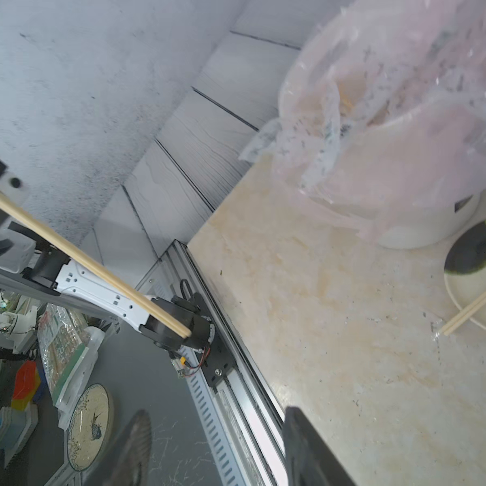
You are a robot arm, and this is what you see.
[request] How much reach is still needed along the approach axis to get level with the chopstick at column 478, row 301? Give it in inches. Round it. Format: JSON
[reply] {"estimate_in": 8}
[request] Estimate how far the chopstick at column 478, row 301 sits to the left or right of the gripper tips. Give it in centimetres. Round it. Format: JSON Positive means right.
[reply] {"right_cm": 30}
